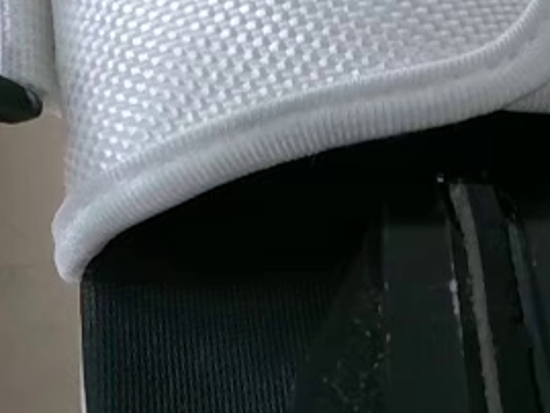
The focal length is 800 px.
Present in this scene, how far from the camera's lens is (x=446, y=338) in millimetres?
62

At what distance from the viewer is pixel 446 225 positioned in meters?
0.076

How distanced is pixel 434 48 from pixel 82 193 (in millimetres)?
44

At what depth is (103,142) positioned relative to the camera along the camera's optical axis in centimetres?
9.3

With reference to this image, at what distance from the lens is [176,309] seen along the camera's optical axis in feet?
0.317

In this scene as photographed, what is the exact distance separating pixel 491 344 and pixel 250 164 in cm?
3.3

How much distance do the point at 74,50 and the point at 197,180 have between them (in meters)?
0.024

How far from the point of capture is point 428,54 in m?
0.080

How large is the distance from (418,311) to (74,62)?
5.4 centimetres

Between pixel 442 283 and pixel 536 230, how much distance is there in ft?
0.040

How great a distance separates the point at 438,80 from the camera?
0.080 meters

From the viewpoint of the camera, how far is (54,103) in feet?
0.338

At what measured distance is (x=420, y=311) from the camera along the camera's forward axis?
6.5 centimetres

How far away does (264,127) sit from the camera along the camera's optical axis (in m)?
0.082

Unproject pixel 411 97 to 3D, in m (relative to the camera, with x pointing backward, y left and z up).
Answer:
(-0.080, -0.014, 0.011)

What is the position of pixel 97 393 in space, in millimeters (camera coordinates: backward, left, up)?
(-98, 20, -21)

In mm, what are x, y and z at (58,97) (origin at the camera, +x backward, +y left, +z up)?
(-102, 26, 14)

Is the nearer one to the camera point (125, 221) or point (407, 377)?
point (407, 377)

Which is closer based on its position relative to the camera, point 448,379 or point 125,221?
point 448,379

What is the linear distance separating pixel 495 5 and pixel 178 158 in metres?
0.038
